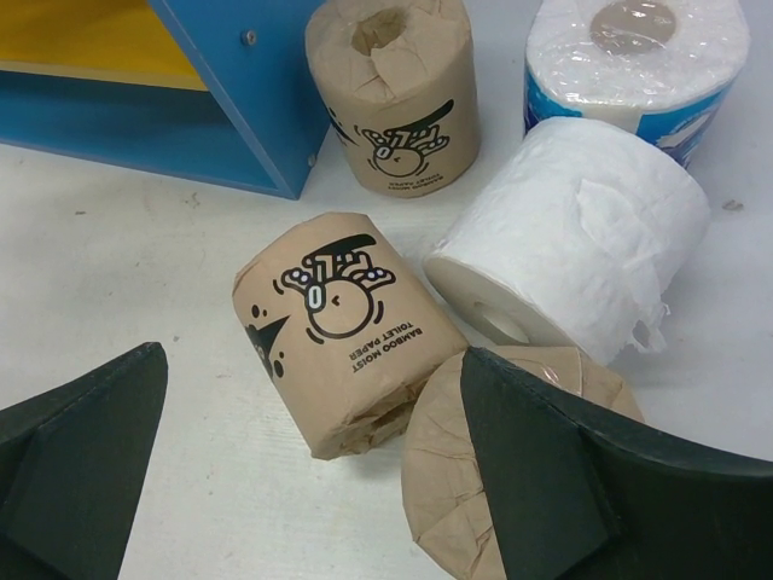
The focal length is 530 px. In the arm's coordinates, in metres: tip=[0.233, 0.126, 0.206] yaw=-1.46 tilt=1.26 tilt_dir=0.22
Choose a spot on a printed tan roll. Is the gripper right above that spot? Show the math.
Printed tan roll: pixel (353, 332)
Going straight down, the gripper lands at: (409, 427)
Offset right in the image ≈ -0.016 m
Offset up in the image ≈ 0.040 m
Image right, in the arm's axes = (cos(yaw), sin(yaw)) = (cos(-1.46), sin(-1.46)) = (0.111, -0.994)
Image up, in the arm's axes = (-sin(yaw), cos(yaw)) = (0.994, 0.111)
Move = offset right · image right + offset up · image up = -0.016 · (0.111, -0.994) + 0.040 · (0.994, 0.111) = (0.038, 0.020) m
Goal = tip + move = (0.233, 0.126) + (0.038, 0.020) = (0.271, 0.146) m
Distance to move = √(0.038² + 0.020²) = 0.043 m
Lined up (within 0.02 m)? 0.043 ≥ 0.02, so no
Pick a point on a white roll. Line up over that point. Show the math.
White roll: pixel (558, 256)
Going straight down, the gripper lands at: (409, 427)
Offset right in the image ≈ 0.085 m
Offset up in the image ≈ 0.065 m
Image right, in the arm's axes = (cos(yaw), sin(yaw)) = (cos(-1.46), sin(-1.46)) = (0.111, -0.994)
Image up, in the arm's axes = (-sin(yaw), cos(yaw)) = (0.994, 0.111)
Move = offset right · image right + offset up · image up = 0.085 · (0.111, -0.994) + 0.065 · (0.994, 0.111) = (0.074, -0.077) m
Goal = tip + move = (0.233, 0.126) + (0.074, -0.077) = (0.307, 0.049) m
Distance to move = √(0.074² + (-0.077)²) = 0.107 m
Lined up before moving (within 0.02 m)? 0.107 ≥ 0.02, so no
